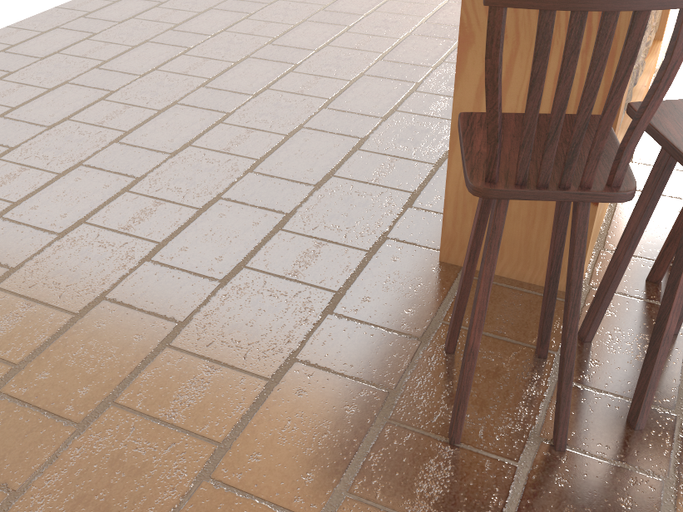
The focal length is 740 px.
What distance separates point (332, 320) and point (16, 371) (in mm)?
1092

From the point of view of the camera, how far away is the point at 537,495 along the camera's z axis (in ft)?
6.63

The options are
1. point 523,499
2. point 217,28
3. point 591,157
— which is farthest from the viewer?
point 217,28

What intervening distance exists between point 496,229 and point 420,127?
7.21 feet

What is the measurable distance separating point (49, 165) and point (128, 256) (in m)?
0.99

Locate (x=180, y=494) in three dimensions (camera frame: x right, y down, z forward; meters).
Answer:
(-0.45, 0.67, 2.02)

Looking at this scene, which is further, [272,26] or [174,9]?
[174,9]

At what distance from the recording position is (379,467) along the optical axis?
2.10 meters

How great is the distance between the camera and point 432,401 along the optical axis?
231cm

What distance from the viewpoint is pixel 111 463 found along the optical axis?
2.12m

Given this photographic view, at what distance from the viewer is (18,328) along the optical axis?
2.62 meters

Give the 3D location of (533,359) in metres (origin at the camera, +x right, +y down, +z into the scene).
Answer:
(0.64, 0.35, 2.47)

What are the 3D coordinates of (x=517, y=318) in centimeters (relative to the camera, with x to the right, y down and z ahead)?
(63, 22, 265)

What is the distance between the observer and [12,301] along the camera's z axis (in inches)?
108

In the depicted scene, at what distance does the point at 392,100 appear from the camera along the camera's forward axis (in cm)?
425

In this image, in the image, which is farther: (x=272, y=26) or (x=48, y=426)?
(x=272, y=26)

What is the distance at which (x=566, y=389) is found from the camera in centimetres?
205

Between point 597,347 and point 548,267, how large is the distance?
469 millimetres

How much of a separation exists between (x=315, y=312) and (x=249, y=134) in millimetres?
1556

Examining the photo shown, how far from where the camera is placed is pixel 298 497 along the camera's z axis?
6.62ft

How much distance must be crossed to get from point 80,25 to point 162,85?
57.7 inches

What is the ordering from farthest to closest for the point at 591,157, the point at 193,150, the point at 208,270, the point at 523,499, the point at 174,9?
the point at 174,9 → the point at 193,150 → the point at 208,270 → the point at 523,499 → the point at 591,157

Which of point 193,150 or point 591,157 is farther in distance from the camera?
point 193,150
